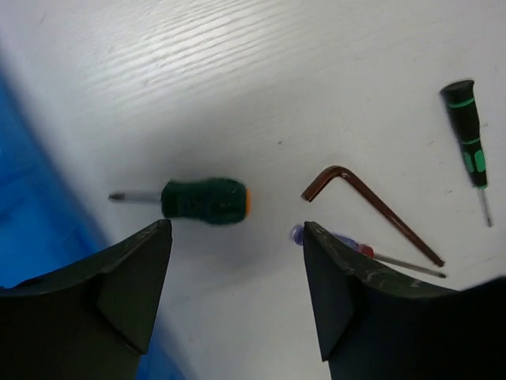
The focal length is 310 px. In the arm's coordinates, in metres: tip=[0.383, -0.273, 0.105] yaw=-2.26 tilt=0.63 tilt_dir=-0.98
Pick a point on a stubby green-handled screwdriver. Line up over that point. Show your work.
Stubby green-handled screwdriver: at (215, 201)
Going straight down, the gripper lands at: (220, 192)
Error right in the image ≈ -0.004 m
Error up in the image ≈ -0.006 m
Image right, in the arm's axes = (cos(yaw), sin(yaw)) = (cos(-2.26), sin(-2.26)) = (-0.636, -0.772)
Image up, in the arm's axes = (-sin(yaw), cos(yaw)) = (0.772, -0.636)
Move = error right × image right + error up × image up = -0.004 × (-0.636, -0.772) + (-0.006) × (0.772, -0.636) = (-0.002, 0.007) m
Target = tip + move = (0.383, -0.273) + (-0.002, 0.007) = (0.381, -0.266) m
Length of the move = √((-0.002)² + 0.007²) = 0.007 m
Lined up before moving (within 0.02 m)? 0.007 < 0.02, so yes
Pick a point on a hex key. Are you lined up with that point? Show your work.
Hex key: at (333, 172)
Going straight down, the gripper lands at: (220, 192)
Error right in the image ≈ 0.091 m
Error up in the image ≈ 0.005 m
Image right, in the arm's axes = (cos(yaw), sin(yaw)) = (cos(-2.26), sin(-2.26)) = (-0.636, -0.772)
Image up, in the arm's axes = (-sin(yaw), cos(yaw)) = (0.772, -0.636)
Move = error right × image right + error up × image up = 0.091 × (-0.636, -0.772) + 0.005 × (0.772, -0.636) = (-0.054, -0.073) m
Target = tip + move = (0.383, -0.273) + (-0.054, -0.073) = (0.329, -0.346) m
Length of the move = √((-0.054)² + (-0.073)²) = 0.091 m
Lined up (within 0.02 m)? 0.091 ≥ 0.02, so no
